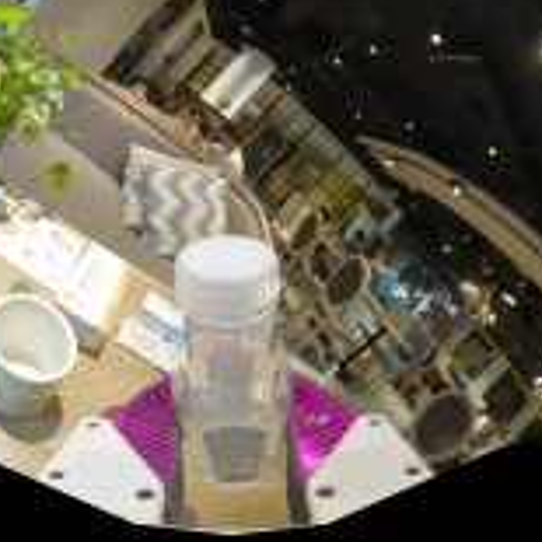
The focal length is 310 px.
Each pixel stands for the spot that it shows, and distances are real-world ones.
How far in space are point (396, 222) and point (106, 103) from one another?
19.347ft

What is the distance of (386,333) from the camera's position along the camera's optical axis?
115.28 inches

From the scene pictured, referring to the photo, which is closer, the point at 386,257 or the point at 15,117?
the point at 15,117

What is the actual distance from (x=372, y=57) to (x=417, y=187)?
2.464 meters

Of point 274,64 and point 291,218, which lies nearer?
point 291,218

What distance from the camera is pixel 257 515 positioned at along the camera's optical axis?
30.8 centimetres

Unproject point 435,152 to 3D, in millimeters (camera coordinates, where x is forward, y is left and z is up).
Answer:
(3665, -2413, 1637)

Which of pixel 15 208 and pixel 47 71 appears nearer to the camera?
pixel 47 71

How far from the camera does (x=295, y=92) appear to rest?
5224mm

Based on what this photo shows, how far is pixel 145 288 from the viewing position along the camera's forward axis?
51.4cm

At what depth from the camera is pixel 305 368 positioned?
8.442 ft

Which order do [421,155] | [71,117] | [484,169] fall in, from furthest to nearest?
1. [421,155]
2. [484,169]
3. [71,117]

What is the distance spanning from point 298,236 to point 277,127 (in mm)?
3598

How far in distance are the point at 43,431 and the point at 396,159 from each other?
17.497 feet

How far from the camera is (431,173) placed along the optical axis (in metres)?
3.796

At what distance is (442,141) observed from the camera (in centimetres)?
328.4

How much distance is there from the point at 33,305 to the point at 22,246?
0.208 meters

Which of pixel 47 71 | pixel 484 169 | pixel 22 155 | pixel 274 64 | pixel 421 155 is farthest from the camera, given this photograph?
pixel 274 64

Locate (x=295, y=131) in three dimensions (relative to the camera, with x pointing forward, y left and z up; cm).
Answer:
(573.6, -56.0, 280.9)

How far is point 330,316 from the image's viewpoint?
2477 millimetres

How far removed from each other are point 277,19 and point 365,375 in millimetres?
5014

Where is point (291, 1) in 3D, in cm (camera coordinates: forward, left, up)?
(265.4, -41.1, 331.2)

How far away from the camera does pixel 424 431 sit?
1.569 metres
